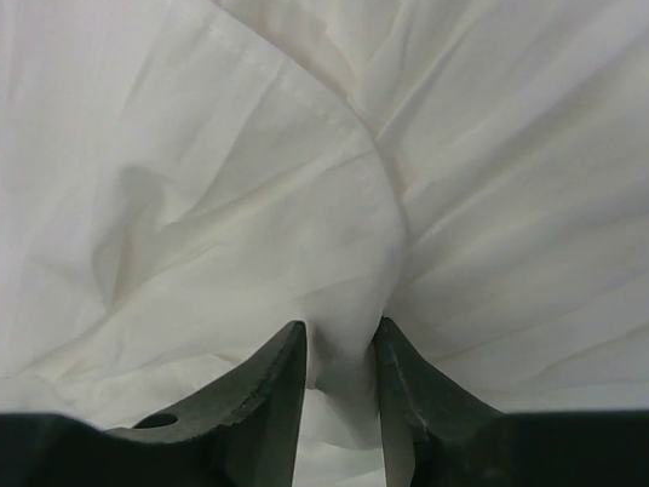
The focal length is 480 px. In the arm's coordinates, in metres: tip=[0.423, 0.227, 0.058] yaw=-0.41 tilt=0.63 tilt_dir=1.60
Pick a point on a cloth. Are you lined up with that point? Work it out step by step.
Cloth: pixel (216, 158)
Spot straight below the gripper: (348, 318)
Gap right in the picture ≈ -0.038 m
Gap up in the picture ≈ 0.052 m
Picture right, in the arm's axes = (cos(yaw), sin(yaw)) = (cos(-0.41), sin(-0.41)) = (0.917, -0.399)
Picture up, in the arm's axes = (-sin(yaw), cos(yaw)) = (0.399, 0.917)
Move = gap right × picture right + gap up × picture up = -0.038 × (0.917, -0.399) + 0.052 × (0.399, 0.917) = (-0.014, 0.063) m
New position = tip + move = (0.423, 0.227) + (-0.014, 0.063) = (0.409, 0.290) m
Distance to move = √((-0.014)² + 0.063²) = 0.065 m
Lined up (within 0.02 m)? 0.065 ≥ 0.02, so no
